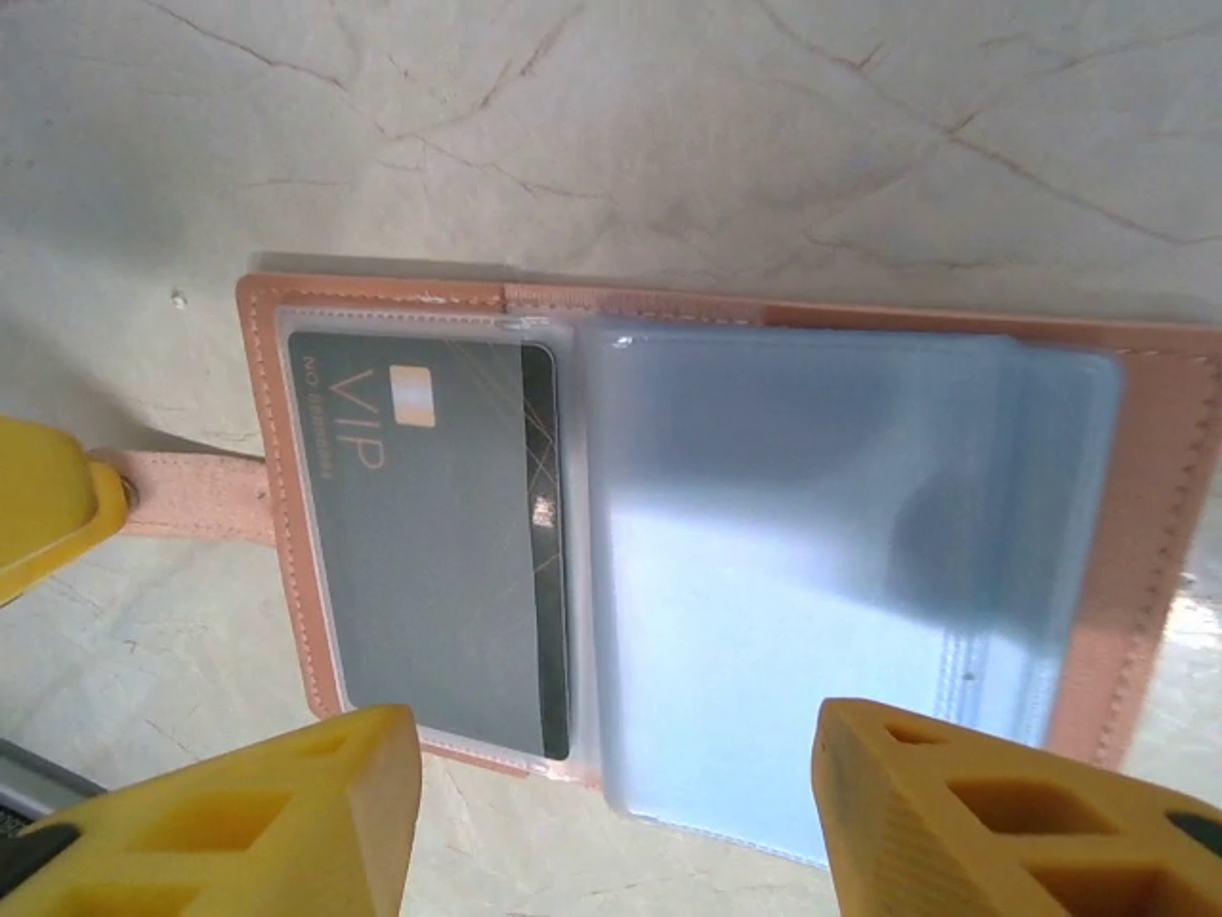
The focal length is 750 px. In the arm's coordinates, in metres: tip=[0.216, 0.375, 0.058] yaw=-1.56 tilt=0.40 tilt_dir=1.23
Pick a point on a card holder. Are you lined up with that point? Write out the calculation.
Card holder: at (1146, 575)
Going straight down, the gripper lands at: (691, 611)
Error right in the picture ≈ 0.063 m
Error up in the picture ≈ 0.012 m
Picture right, in the arm's axes = (cos(yaw), sin(yaw)) = (cos(-1.56), sin(-1.56)) = (0.011, -1.000)
Picture up, in the arm's axes = (-sin(yaw), cos(yaw)) = (1.000, 0.011)
Move = error right * picture right + error up * picture up = 0.063 * (0.011, -1.000) + 0.012 * (1.000, 0.011) = (0.013, -0.063) m
Goal = tip + move = (0.216, 0.375) + (0.013, -0.063) = (0.229, 0.312) m
Distance to move = sqrt(0.013^2 + (-0.063)^2) = 0.064 m
Lined up (within 0.02 m)? 0.064 >= 0.02, so no
